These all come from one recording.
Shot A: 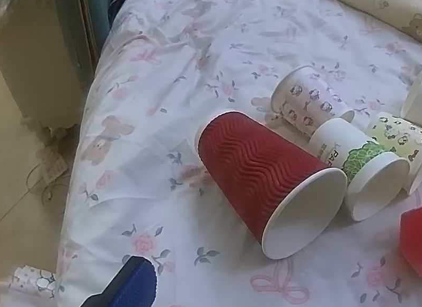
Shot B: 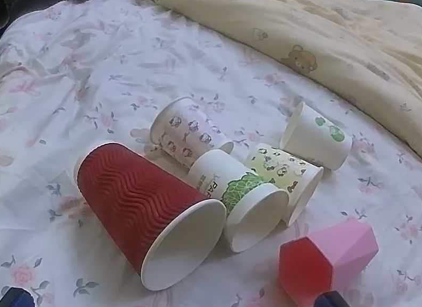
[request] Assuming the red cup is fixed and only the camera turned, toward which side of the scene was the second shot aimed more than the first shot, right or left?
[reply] Right
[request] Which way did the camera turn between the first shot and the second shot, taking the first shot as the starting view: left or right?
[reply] Right
